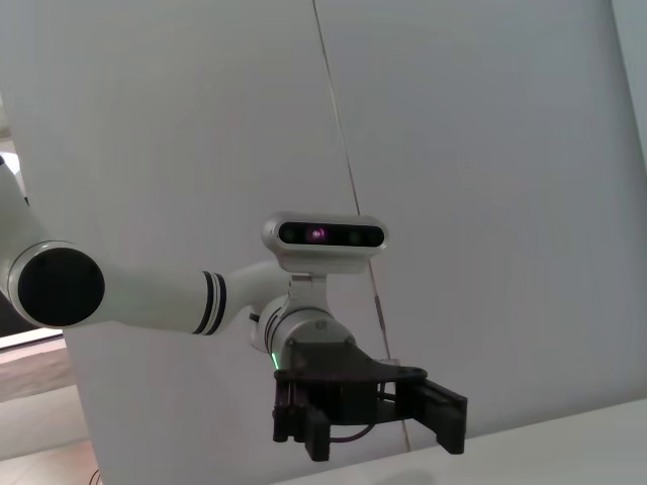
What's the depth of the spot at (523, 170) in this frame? About 30.1 in.
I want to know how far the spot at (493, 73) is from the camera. About 29.4 in.
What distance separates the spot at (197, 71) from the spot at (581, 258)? About 20.7 in.
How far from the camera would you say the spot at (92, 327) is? About 28.7 in.
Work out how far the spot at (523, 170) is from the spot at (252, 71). About 13.9 in.
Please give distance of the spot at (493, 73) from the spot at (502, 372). About 14.8 in.
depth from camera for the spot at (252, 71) About 28.3 in.
